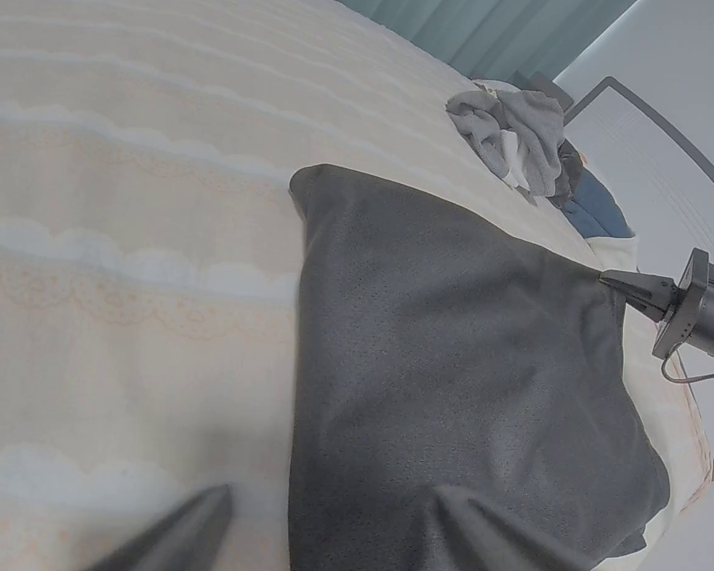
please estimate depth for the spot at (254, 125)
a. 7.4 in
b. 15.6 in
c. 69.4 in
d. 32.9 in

a

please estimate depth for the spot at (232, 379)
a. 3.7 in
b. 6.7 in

a

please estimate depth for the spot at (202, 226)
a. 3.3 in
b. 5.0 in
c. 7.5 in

b

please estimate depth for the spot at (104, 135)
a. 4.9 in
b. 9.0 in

a

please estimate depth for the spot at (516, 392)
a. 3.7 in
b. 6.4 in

b

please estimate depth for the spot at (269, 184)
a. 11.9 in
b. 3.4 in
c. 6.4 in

c

